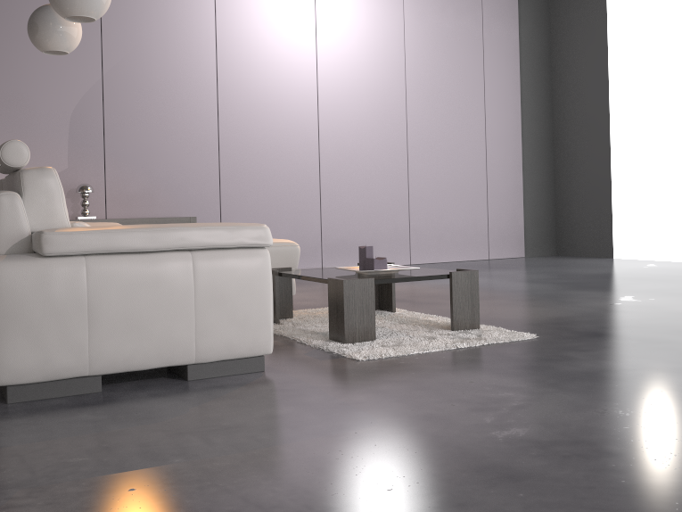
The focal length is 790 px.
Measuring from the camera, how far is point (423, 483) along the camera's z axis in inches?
65.5

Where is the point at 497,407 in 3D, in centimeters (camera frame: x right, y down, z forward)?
(44, 43, 227)

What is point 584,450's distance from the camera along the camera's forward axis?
1850 mm

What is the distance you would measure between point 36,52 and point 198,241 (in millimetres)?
4475

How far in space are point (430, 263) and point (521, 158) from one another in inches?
65.0

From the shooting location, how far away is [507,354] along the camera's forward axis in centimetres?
306

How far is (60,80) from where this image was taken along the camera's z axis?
648 cm

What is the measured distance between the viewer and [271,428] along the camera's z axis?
83.6 inches

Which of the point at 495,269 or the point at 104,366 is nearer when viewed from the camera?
the point at 104,366

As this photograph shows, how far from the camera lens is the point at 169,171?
692cm

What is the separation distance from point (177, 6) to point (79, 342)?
5.03 m

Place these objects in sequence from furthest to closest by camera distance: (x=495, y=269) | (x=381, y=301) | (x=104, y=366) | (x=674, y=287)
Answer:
(x=495, y=269)
(x=674, y=287)
(x=381, y=301)
(x=104, y=366)

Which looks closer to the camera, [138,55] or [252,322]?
[252,322]

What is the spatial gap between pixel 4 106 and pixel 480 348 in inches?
187

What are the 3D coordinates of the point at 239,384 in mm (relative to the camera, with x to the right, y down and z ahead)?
(-338, 428, 2672)

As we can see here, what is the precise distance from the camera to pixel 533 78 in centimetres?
876

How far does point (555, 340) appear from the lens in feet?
11.0

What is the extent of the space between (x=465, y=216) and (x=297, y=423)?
253 inches

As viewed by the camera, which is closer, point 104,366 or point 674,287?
point 104,366

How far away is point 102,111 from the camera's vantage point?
6.66m

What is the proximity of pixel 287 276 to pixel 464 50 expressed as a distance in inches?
205

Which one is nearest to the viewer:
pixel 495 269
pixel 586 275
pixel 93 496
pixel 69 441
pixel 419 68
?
pixel 93 496

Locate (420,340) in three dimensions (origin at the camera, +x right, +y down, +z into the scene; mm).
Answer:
(339, 358, 3386)
